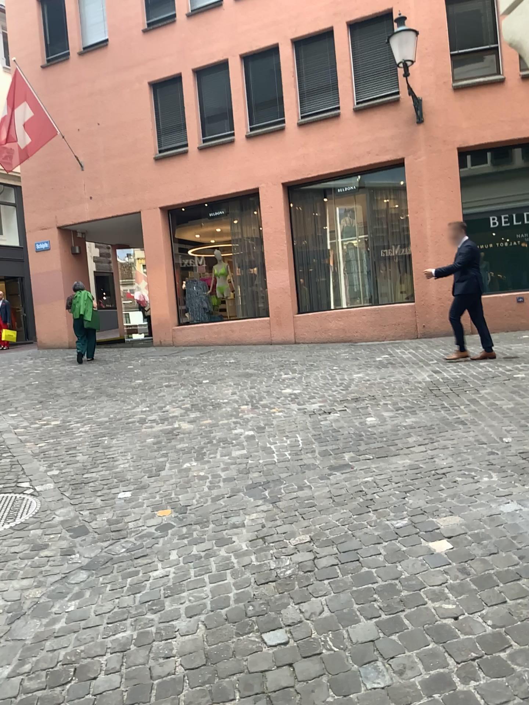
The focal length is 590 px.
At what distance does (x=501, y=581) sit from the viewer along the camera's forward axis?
2264mm

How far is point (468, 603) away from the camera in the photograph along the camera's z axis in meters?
2.17

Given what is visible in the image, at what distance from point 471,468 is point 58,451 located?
333cm

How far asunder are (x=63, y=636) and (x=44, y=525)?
4.08ft

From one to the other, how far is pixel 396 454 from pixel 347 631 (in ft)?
6.73

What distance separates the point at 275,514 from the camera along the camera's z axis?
128 inches

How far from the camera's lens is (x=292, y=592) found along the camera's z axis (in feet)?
7.92

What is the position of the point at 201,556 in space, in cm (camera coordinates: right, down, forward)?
(-30, 103, 287)

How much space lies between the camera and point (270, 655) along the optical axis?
81.3 inches

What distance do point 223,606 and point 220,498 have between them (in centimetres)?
125

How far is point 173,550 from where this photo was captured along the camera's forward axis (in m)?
2.98

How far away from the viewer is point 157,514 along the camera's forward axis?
3.50m

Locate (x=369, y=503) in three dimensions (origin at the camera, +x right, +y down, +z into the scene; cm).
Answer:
(58, 87, 319)

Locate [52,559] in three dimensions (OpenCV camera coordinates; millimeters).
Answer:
(-1106, 1124, 3078)

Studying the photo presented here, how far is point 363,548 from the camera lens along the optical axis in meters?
2.68

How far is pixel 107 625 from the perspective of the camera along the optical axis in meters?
2.41
